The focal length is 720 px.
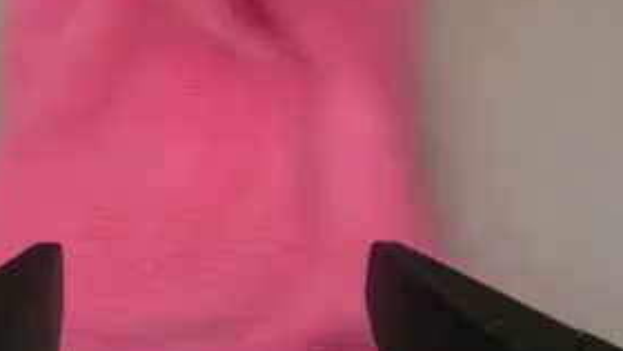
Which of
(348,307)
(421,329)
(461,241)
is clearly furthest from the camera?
(461,241)

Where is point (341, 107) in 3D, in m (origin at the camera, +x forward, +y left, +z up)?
(0.218, -0.008, 0.020)

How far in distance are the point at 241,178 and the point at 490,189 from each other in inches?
3.08

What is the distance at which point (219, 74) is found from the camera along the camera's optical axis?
22.2 centimetres

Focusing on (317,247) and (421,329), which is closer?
(421,329)

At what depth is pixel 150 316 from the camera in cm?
22.0

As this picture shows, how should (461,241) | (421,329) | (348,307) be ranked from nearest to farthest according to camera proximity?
(421,329)
(348,307)
(461,241)

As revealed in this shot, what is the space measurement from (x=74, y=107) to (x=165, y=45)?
40mm

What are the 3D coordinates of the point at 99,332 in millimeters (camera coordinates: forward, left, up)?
(223, 68, -50)

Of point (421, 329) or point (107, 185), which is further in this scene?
point (107, 185)

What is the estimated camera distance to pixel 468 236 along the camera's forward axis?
0.785 feet

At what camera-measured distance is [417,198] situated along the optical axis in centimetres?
24.6

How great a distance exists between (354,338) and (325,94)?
73 millimetres

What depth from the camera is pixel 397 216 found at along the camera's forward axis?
0.211 metres

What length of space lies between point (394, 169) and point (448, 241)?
4.0 cm

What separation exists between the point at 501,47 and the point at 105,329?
0.155 meters

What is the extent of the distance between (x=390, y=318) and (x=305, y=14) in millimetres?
134

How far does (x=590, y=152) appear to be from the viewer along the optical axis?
23.3 cm

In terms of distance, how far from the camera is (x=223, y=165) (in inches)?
8.68

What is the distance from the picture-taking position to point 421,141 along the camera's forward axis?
0.814ft

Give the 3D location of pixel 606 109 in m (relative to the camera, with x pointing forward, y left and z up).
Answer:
(0.234, -0.085, 0.020)

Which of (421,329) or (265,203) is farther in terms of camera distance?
(265,203)

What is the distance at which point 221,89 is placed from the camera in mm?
223
